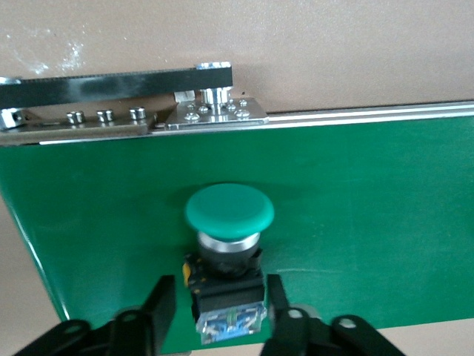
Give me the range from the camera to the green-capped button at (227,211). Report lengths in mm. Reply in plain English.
The camera is 134 millimetres from the green-capped button at (227,211).
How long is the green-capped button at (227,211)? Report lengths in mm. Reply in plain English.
I'd say 41 millimetres.
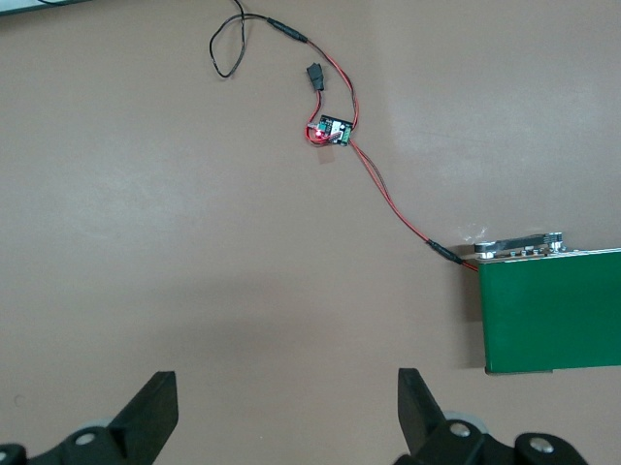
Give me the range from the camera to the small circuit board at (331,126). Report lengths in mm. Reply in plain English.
The camera is 552 millimetres from the small circuit board at (331,126).
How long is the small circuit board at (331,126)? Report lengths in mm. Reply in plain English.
I'd say 50 millimetres.
